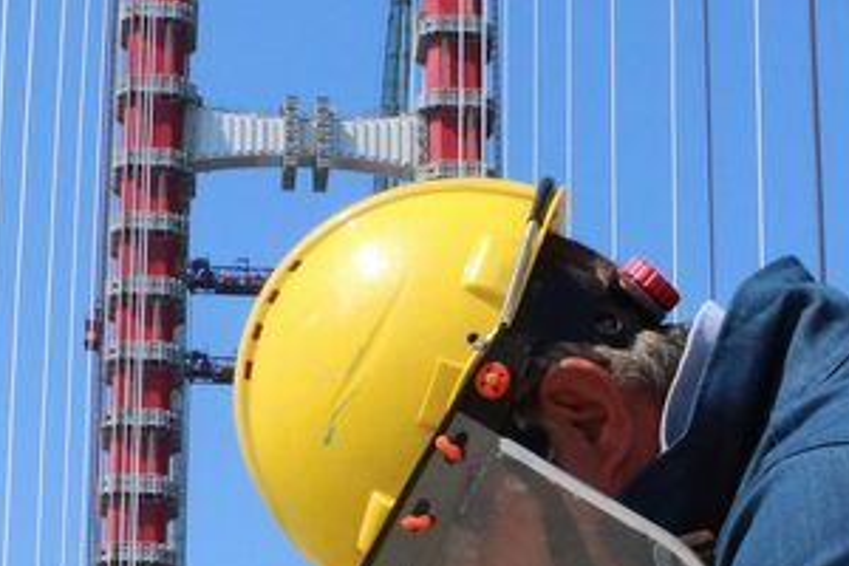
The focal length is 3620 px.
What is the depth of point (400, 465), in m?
2.13
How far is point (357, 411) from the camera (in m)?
2.13
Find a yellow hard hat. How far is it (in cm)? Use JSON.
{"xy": [380, 349], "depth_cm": 212.1}
